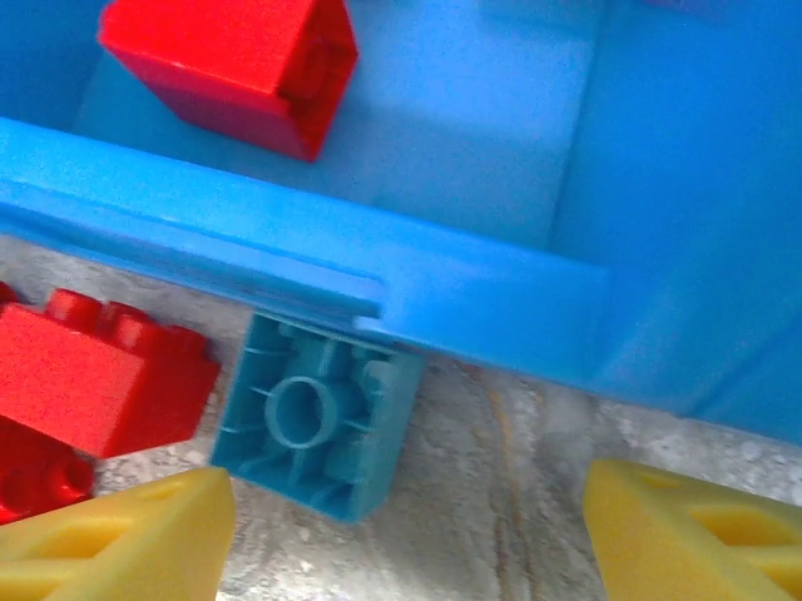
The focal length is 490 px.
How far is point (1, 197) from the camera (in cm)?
7.0
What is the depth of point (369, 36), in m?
0.126
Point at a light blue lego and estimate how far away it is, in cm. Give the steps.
Position in the image: (316, 415)
Endpoints: (228, 394), (401, 444)
Size in the image = √((401 - 228)² + (444 - 394)²) = 180 px
Physical size ≈ 3.7 cm
Depth = focal length × physical size / size in the image = 490 × 3.7 / 180 = 10.1 cm
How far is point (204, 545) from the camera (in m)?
0.082
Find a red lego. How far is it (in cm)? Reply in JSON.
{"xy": [102, 377], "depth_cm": 8.9}
